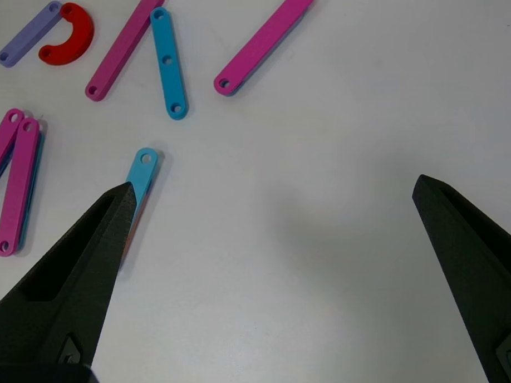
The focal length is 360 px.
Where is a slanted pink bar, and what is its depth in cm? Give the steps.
Pixel: (28, 134)
Endpoints: (4, 256), (32, 118)
Apparent size = sqrt((32 - 4)**2 + (256 - 118)**2) = 141 px
Physical size ~ 12.9 cm
Distance = focal length * physical size / apparent size = 360 * 12.9 / 141 = 32.9 cm
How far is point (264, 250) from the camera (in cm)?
29.2
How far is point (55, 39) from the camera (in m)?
0.368
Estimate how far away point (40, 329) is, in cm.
7.3
